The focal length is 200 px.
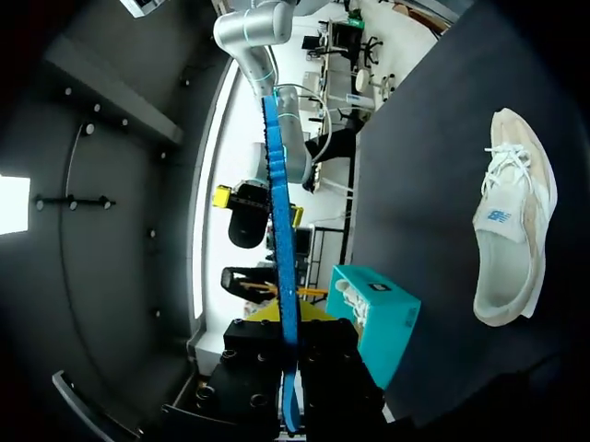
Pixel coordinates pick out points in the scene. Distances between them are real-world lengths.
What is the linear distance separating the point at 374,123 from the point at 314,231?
2.125m

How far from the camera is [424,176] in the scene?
39.3 cm

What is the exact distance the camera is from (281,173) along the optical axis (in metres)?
0.076

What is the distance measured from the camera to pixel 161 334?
2632mm

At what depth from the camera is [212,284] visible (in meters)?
3.272

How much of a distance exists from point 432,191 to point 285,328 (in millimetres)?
450

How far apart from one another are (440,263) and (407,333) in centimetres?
18.5

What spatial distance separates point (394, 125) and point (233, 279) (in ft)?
7.992

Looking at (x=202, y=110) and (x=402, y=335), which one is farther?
(x=202, y=110)

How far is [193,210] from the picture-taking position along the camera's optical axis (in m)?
2.879

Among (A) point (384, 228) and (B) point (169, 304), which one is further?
(B) point (169, 304)

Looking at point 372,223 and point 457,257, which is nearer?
point 457,257

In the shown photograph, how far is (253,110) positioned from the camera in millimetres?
3131

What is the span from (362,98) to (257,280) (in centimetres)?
307.2

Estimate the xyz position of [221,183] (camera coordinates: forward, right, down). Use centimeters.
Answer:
(318.4, -125.1, -73.7)

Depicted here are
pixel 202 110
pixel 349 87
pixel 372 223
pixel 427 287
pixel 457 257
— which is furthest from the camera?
pixel 349 87

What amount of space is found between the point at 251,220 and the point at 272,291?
7.455 ft

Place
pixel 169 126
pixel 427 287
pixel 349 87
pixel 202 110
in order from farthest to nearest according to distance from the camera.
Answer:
1. pixel 349 87
2. pixel 202 110
3. pixel 169 126
4. pixel 427 287

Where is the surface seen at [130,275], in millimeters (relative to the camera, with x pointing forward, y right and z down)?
(2049, -2398, 734)

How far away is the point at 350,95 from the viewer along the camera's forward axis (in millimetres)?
2378

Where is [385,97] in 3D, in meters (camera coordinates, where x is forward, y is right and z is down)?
(1.902, 1.191, -1.665)

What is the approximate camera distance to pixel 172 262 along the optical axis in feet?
9.480

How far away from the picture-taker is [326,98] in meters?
2.540
